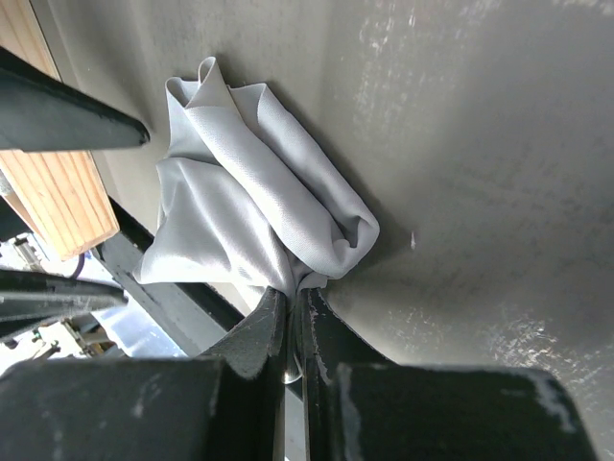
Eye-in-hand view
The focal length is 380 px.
**Tell me the sideways offset of the grey cloth seen at x=259, y=213 relative to the end effector. Roughly is fine.**
left: 0.01 meters

**What is the distance between the camera and the grey cloth seen at x=259, y=213? Roughly is fine.**
0.12 meters

